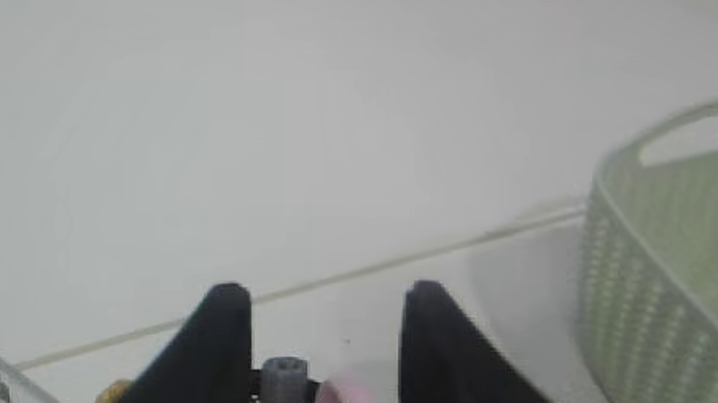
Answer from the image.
- Along the approach direction, how far must the gripper still advance to reach the basket at x=702, y=242, in millimeters? Tell me briefly.
- Approximately 223 mm.
- teleop check: sideways distance from claw to the basket at x=702, y=242, in millimeters? Tell me briefly.
- It's 177 mm right.
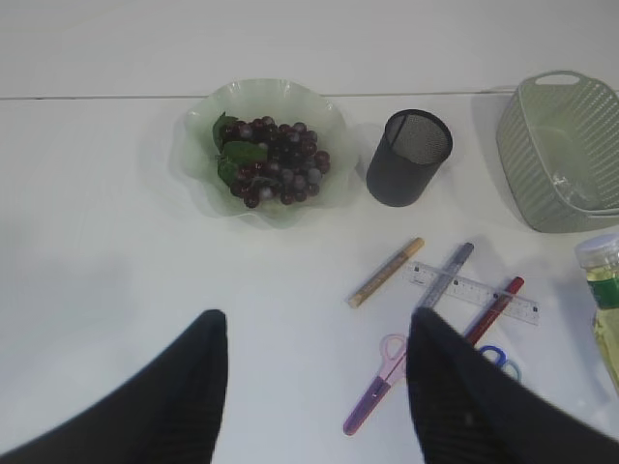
- Along the approach direction, how far must the gripper still advance to reach the bottle at x=604, y=266, in millimeters? Tell me briefly.
- Approximately 301 mm.
- teleop check: sideways distance from claw to the bottle at x=604, y=266, in millimeters? Tell me briefly.
- It's 270 mm right.
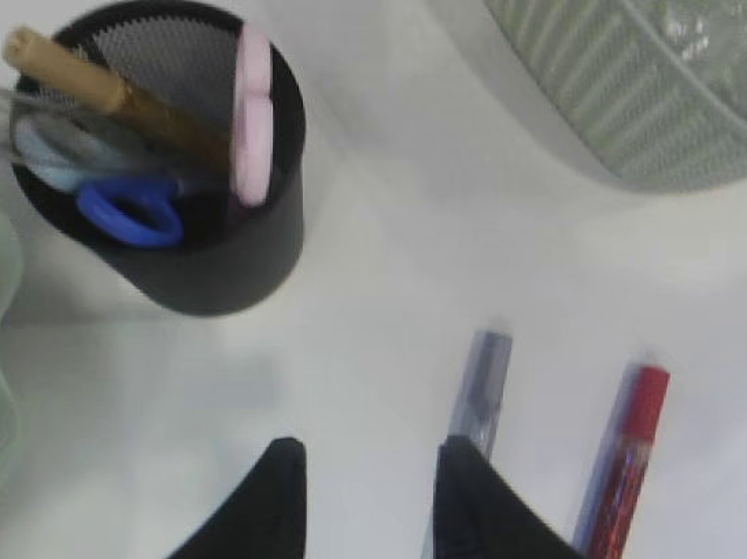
- Along the approach direction, how far must the gripper still advance to reach the pen holder at x=174, y=48, in millimeters? Tell me briefly.
- Approximately 123 mm.
- teleop check: sideways distance from claw to the pen holder at x=174, y=48, in millimeters? Tell me briefly.
- It's 60 mm left.
